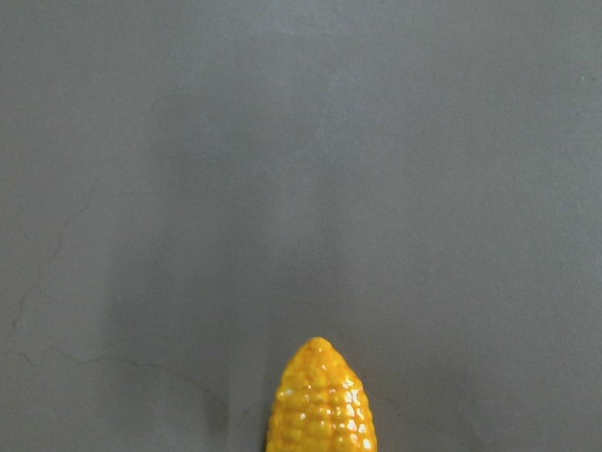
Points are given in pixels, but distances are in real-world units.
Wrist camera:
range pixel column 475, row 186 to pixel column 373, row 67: 3 in.
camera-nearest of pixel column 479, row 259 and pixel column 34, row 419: Pixel column 34, row 419.
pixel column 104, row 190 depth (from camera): 8 in.
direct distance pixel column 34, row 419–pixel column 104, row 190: 4 in.
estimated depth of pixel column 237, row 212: 8 in.
